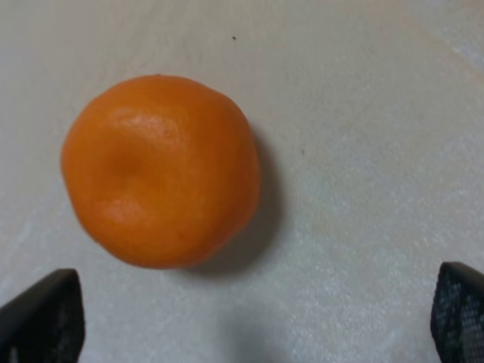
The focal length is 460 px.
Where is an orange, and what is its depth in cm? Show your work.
Pixel: (160, 162)
Edge pixels: (136, 77), (188, 265)
Size in pixels = sqrt((188 - 136)^2 + (265 - 77)^2) = 195 px
Real size: about 7.1 cm
Distance from the camera = focal length * real size / size in pixels = 460 * 7.1 / 195 = 16.7 cm
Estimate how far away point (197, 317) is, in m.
0.221
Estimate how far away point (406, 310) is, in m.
0.208
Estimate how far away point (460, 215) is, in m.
0.200
